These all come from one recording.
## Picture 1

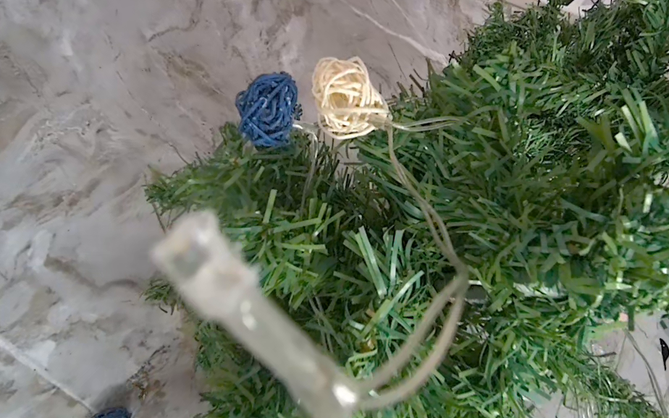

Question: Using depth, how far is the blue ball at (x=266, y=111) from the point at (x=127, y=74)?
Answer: Approximately 30.1 cm.

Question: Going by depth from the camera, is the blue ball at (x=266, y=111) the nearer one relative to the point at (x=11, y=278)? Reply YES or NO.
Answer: YES.

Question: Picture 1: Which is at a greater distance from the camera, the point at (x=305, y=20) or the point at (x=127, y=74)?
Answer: The point at (x=305, y=20).

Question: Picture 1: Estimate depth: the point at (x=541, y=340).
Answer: Approximately 17.4 cm.

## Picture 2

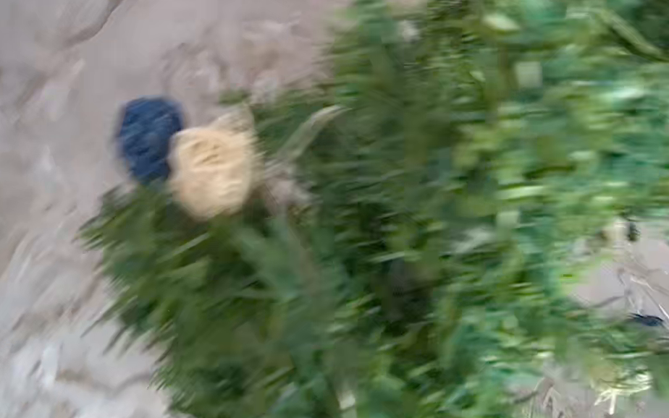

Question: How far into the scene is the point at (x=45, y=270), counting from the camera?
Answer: Approximately 40.5 cm.

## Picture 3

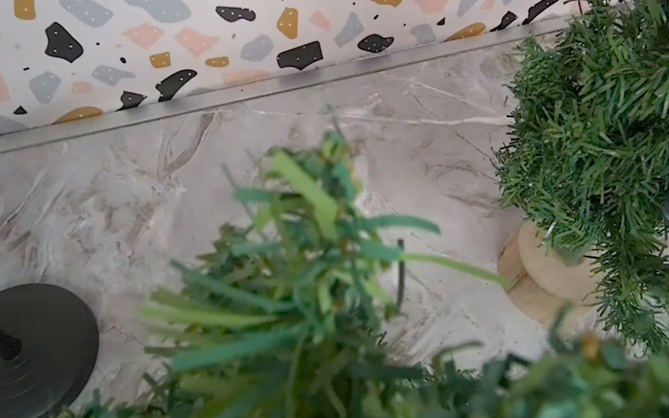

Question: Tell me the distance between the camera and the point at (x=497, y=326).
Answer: Approximately 44.7 cm.

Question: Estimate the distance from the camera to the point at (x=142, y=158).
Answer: Approximately 50.8 cm.

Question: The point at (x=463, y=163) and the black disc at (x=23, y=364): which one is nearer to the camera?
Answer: The black disc at (x=23, y=364).

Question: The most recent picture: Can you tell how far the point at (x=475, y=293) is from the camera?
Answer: Approximately 46.1 cm.

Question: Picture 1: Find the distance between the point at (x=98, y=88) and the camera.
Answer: Approximately 42.6 cm.

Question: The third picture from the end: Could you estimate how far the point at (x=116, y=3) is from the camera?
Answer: Approximately 44.4 cm.

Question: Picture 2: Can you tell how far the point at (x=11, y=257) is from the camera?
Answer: Approximately 40.2 cm.

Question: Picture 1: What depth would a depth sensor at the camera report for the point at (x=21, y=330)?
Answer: Approximately 37.5 cm.

